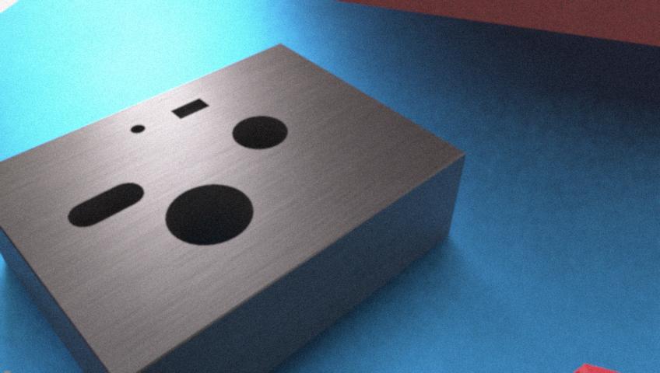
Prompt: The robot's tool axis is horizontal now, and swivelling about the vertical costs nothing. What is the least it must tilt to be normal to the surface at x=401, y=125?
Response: 90 deg.

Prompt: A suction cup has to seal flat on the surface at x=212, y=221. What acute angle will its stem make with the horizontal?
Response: 0 deg.

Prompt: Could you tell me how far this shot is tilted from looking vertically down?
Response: 48 deg.

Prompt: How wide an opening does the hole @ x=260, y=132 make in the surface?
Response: 2 centimeters.

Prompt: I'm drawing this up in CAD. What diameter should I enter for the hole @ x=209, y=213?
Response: 3 centimeters.

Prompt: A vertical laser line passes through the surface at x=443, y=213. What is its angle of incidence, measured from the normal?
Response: 90 deg.

